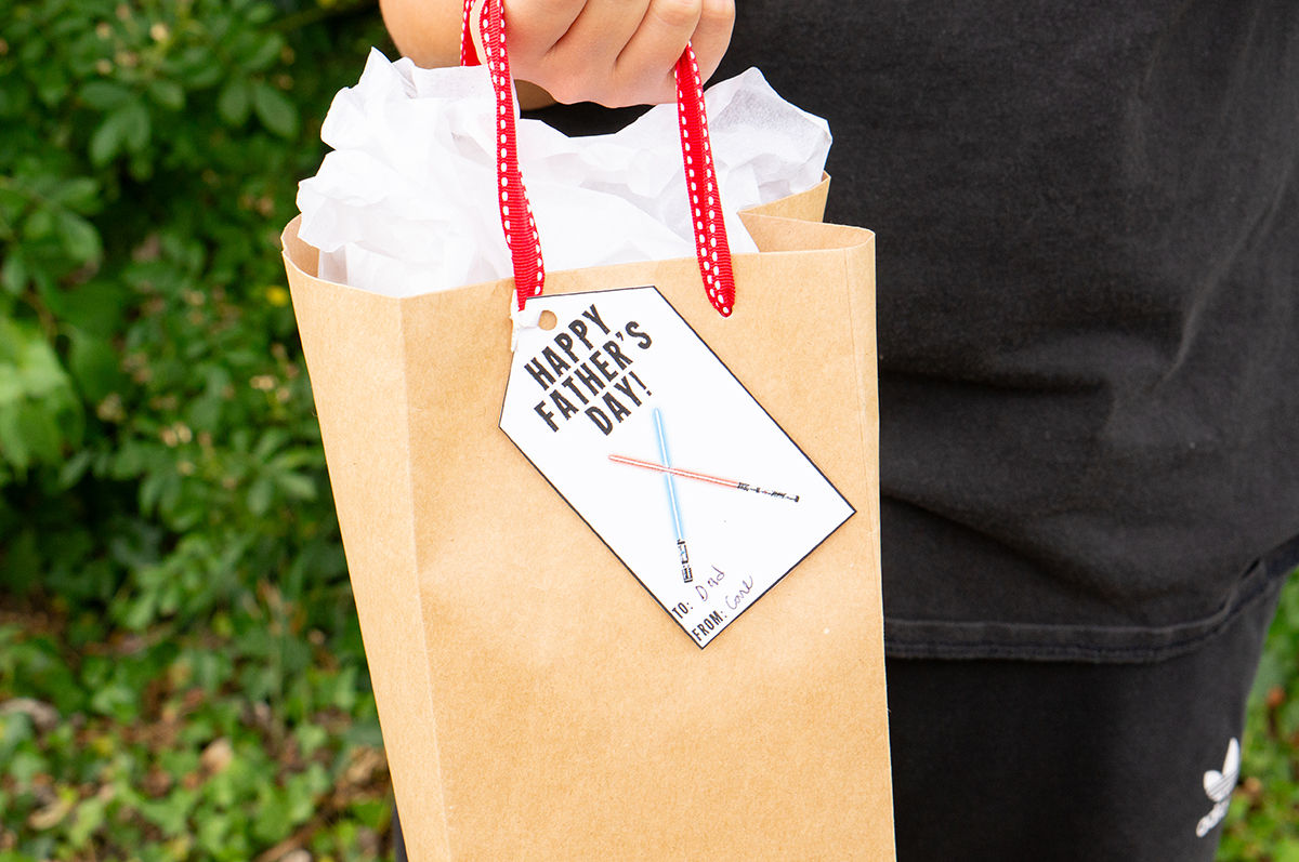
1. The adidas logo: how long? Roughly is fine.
52 millimetres
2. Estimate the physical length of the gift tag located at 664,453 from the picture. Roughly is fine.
127 millimetres
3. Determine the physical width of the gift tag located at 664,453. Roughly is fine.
70 millimetres
